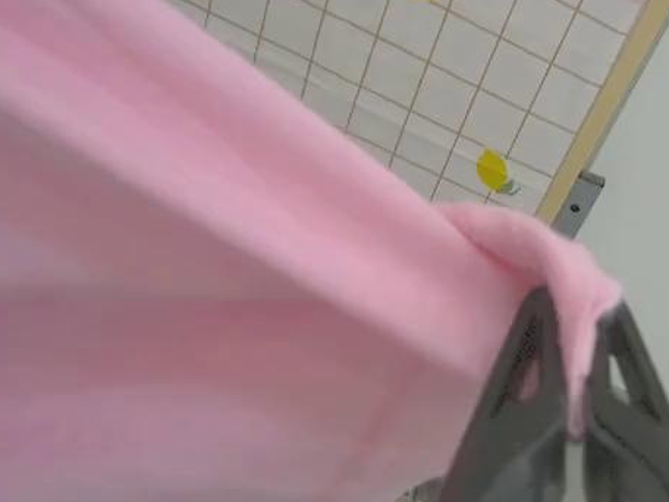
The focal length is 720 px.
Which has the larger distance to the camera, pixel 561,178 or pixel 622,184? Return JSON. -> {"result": "pixel 622,184"}
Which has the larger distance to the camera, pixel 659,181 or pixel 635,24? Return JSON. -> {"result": "pixel 659,181"}
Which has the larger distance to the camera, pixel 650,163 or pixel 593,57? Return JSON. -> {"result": "pixel 650,163"}
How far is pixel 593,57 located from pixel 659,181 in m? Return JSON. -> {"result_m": 0.258}
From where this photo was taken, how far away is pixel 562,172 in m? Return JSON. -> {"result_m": 0.635}
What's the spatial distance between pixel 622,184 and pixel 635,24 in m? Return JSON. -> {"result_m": 0.272}
